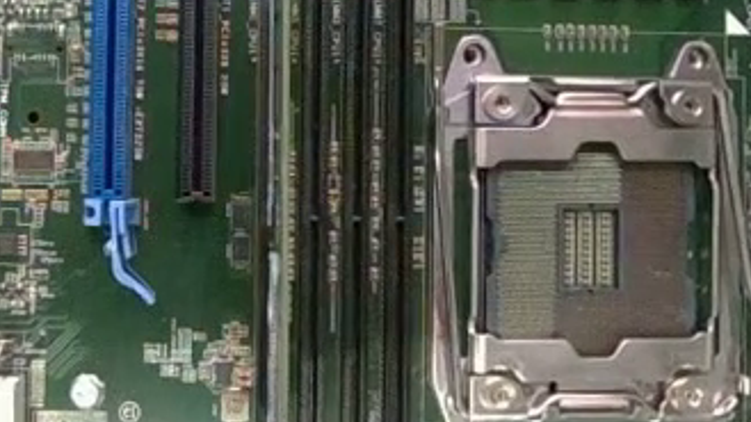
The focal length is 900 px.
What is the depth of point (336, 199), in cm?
22.1
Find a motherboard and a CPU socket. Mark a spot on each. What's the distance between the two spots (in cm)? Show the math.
Motherboard: at (368, 55), depth: about 22.3 cm
CPU socket: at (596, 302), depth: about 22.1 cm
Difference in the image plane: about 8.3 cm
Depth difference = 22.3 - 22.1 = 0.2 cm
Straight-line distance = sqrt(difference in the image plane^2 + depth difference^2) = sqrt(8.3^2 + 0.2^2) = 8.3 cm
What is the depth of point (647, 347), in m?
0.218
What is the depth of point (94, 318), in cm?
22.0
